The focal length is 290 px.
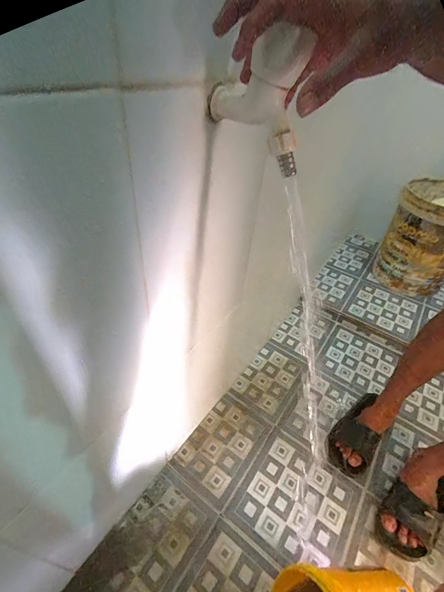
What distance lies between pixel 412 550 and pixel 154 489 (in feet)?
1.86

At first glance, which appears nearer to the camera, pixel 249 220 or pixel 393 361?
pixel 249 220

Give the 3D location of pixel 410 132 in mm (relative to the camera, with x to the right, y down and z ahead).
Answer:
(715, -622, 1107)

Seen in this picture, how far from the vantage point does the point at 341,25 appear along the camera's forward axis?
0.21 m

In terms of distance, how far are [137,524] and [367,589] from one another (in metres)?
0.45

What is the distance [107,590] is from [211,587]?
0.20 meters

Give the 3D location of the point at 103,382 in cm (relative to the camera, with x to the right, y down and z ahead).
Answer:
(-15.7, 11.5, 38.7)

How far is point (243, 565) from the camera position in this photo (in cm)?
59.1

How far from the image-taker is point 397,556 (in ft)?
2.00

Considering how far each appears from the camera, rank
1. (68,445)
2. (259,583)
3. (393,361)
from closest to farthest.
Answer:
(68,445)
(259,583)
(393,361)

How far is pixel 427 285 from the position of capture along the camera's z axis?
1084 millimetres

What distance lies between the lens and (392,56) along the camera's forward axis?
22.4 cm

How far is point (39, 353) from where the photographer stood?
0.28m

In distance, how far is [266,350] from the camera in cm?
97.9

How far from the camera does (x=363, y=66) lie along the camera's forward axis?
0.720 ft

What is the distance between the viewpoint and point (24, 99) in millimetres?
174

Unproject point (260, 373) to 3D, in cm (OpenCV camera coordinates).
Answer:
(12.0, 24.5, 91.7)

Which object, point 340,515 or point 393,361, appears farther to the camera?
point 393,361

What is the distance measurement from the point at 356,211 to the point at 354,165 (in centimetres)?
21.7

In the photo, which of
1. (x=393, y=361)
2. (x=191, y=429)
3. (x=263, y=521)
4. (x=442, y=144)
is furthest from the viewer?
(x=442, y=144)

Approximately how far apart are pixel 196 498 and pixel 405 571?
44.8 centimetres

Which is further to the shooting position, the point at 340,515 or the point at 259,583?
the point at 340,515

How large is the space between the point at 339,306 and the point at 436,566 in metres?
0.71
